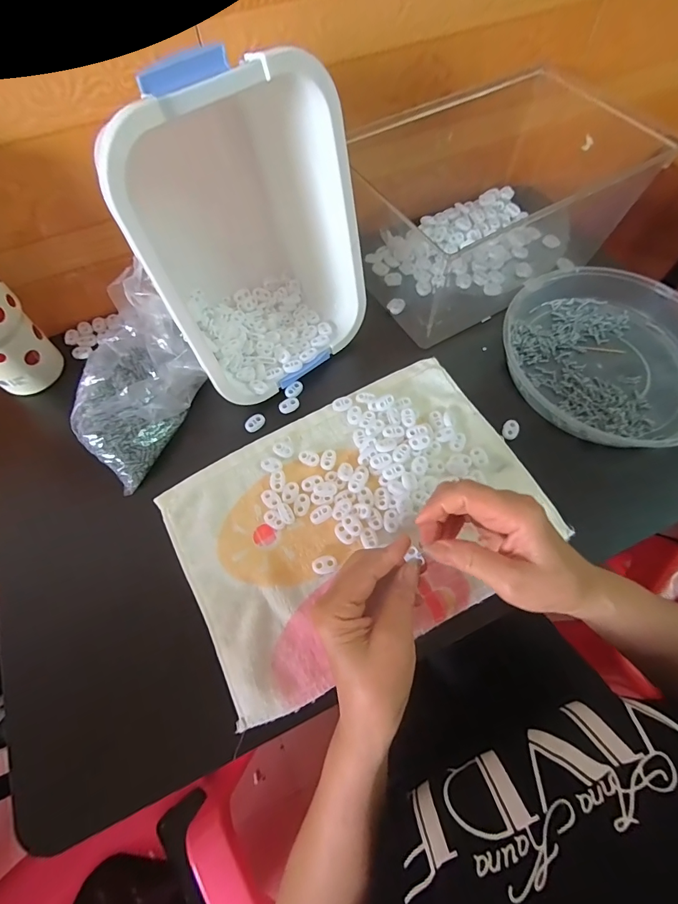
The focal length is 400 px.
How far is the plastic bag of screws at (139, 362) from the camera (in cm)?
38.8
